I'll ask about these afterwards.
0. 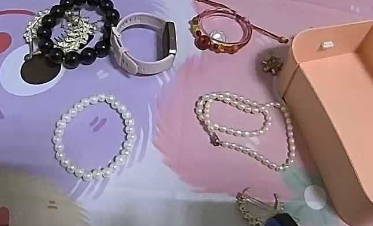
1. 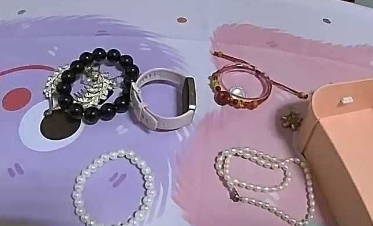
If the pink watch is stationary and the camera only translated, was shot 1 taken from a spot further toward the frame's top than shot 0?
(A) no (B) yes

B

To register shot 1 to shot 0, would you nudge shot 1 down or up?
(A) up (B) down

A

